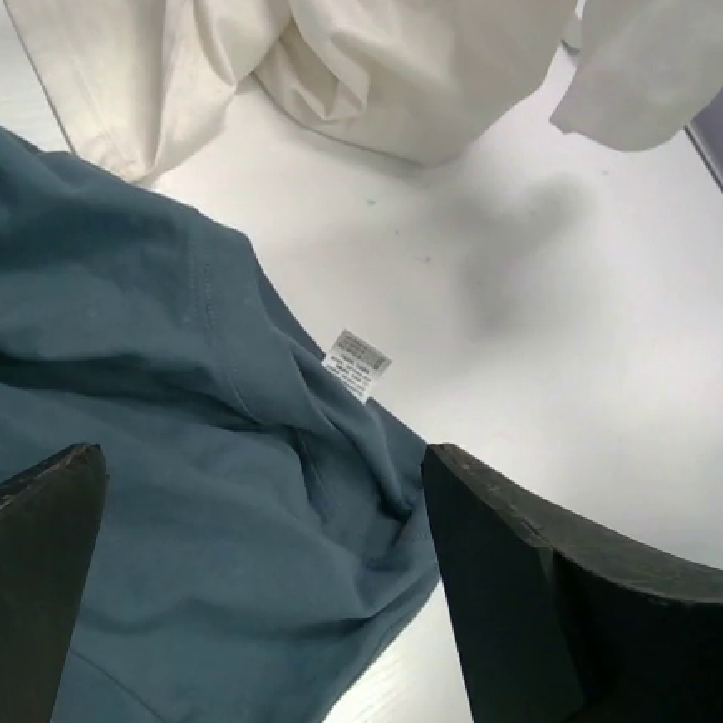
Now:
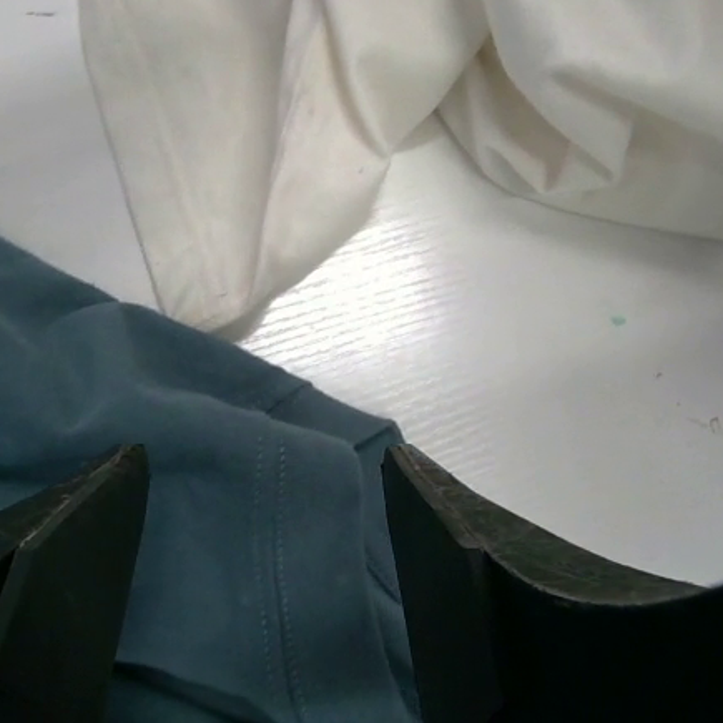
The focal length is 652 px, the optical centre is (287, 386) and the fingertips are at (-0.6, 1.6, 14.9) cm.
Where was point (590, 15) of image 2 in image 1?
[347, 8]
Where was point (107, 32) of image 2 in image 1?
out of view
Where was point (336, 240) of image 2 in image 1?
[203, 139]
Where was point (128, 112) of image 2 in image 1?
[45, 41]
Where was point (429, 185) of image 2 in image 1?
[255, 116]
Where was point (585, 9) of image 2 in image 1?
[344, 4]
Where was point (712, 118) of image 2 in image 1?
[409, 72]
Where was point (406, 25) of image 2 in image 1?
[242, 8]
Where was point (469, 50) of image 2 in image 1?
[277, 31]
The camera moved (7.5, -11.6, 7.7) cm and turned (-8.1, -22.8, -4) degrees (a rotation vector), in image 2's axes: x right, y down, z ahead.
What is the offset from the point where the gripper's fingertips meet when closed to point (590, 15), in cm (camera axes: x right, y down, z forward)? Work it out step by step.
Same point in image 1: (347, 8)
Lens distortion: small
Without the rotation = (347, 8) rotated by (8.1, 22.8, 4) degrees = (699, -181)
Parallax in y = -181 - 15 = -196 px
Pixels from centre = -181 - 386 = -567 px
Depth = (focal length * move down - pixels from centre * move ahead) / parallax = (652 * (-11.6) - (-567) * 7.7) / (-196) = (-7563.2 - (-4365.9)) / (-196) = -3197.3 / (-196) = 16.3 cm
Right of the camera ≈ 7.7 cm
Down from the camera ≈ -9.4 cm
From the fingertips = (right, down, depth) - fingertips = (7.7, -9.4, 16.3) - (-0.6, 1.6, 14.9) = (8.3, -11.0, 1.4) cm
Between the fingers? no
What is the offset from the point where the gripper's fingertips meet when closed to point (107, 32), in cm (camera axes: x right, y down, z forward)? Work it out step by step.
Same point in image 1: out of view, so can't triangulate
Estimated depth ≈ 22.2 cm
Right of the camera ≈ -6.2 cm
Down from the camera ≈ -12.2 cm
From the fingertips = (right, down, depth) - fingertips = (-6.2, -12.2, 22.2) - (-0.6, 1.6, 14.9) = (-5.6, -13.8, 7.3) cm
Between the fingers? no
